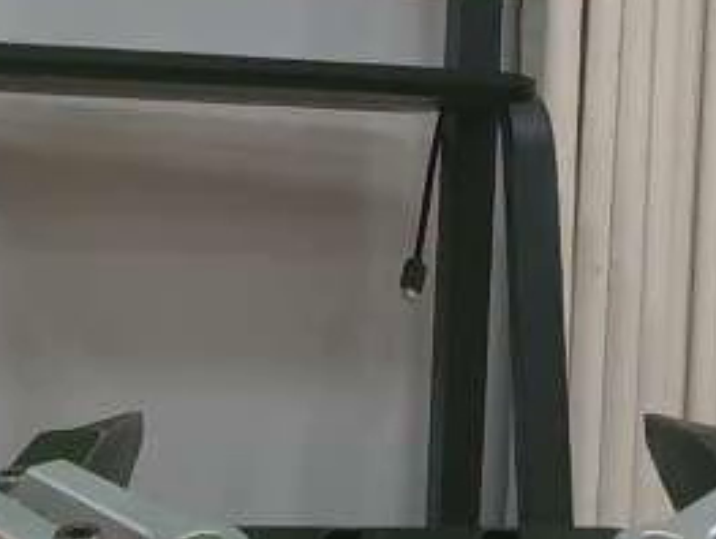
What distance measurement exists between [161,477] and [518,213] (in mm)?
457

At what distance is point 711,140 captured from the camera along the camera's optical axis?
1.03 meters

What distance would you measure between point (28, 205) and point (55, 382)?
6.68 inches

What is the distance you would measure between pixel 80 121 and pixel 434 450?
45.3 cm

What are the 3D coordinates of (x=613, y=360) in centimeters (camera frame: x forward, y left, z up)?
(102.4, -24.3, -8.6)

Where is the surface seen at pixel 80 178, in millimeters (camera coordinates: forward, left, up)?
(992, 261, 86)

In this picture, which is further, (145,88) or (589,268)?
(589,268)

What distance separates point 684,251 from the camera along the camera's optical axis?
1.04 m

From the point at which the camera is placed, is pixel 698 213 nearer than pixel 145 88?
No

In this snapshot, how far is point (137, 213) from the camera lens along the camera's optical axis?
1.01 m

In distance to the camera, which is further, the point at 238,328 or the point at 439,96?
the point at 238,328

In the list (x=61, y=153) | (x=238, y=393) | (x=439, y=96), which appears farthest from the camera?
(x=238, y=393)

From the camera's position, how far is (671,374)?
41.35 inches

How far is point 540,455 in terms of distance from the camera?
0.82 metres

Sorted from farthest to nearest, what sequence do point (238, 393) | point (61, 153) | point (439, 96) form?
point (238, 393)
point (61, 153)
point (439, 96)

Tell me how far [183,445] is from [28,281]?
221mm

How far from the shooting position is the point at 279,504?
42.88 inches

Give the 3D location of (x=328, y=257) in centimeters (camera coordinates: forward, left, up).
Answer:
(108.2, 3.1, 1.3)

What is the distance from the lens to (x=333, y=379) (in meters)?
1.10

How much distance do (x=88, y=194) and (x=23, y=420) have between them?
0.22 m

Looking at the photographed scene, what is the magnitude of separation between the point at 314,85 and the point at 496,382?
0.39 meters

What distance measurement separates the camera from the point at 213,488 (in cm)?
107.4

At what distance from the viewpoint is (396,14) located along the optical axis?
1072 mm
